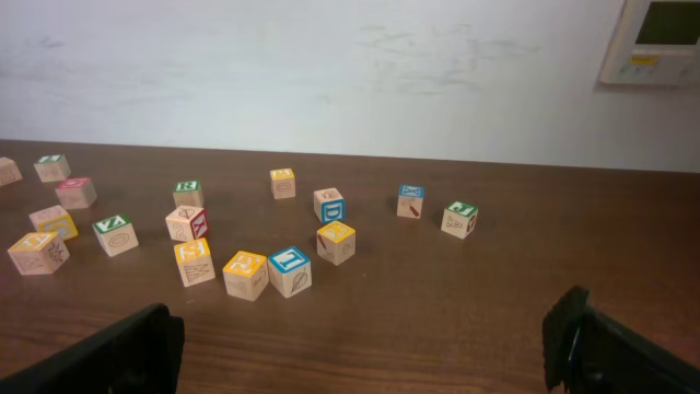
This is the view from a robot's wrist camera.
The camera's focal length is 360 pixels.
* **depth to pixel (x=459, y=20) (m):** 0.53
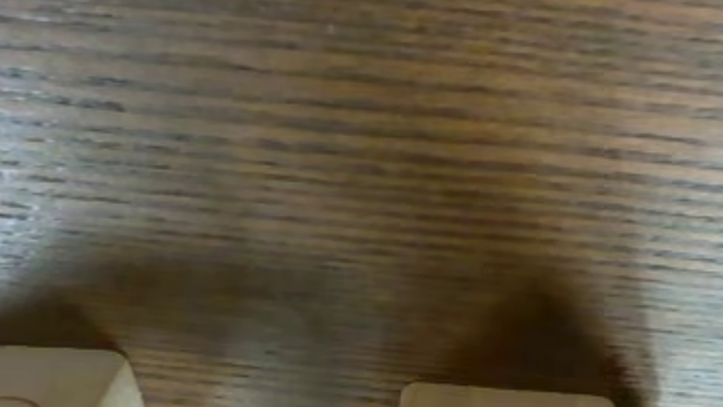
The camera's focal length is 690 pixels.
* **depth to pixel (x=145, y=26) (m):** 0.08
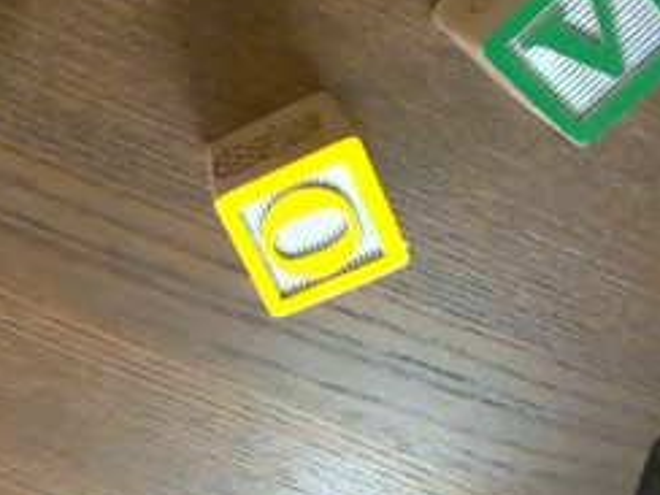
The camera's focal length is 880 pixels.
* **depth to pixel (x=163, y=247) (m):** 0.20
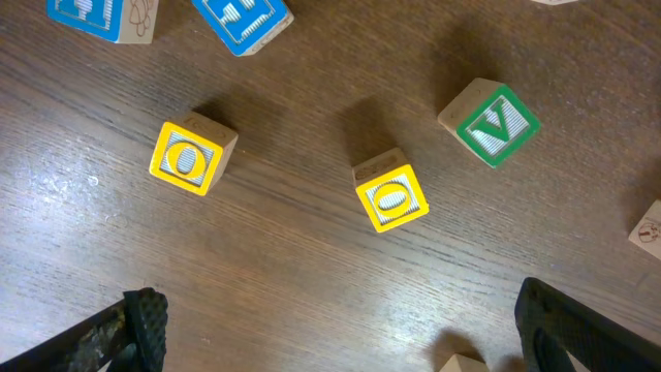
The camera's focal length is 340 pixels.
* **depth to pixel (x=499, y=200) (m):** 0.21
